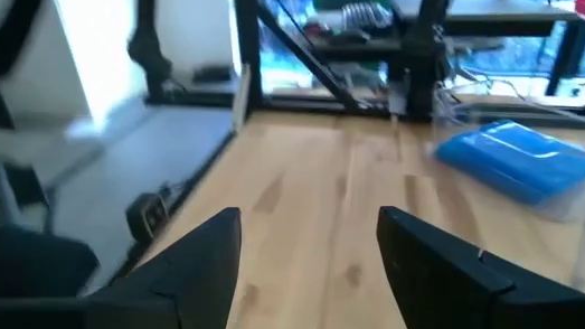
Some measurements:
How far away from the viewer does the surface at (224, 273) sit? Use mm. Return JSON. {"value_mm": 86}
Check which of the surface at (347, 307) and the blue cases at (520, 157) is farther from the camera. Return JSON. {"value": "blue cases at (520, 157)"}
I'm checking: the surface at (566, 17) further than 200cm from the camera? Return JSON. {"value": false}
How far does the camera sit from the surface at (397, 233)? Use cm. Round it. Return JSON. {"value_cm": 9}
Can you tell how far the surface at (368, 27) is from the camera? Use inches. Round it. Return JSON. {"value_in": 43}
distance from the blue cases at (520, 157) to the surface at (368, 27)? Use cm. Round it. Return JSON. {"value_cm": 70}
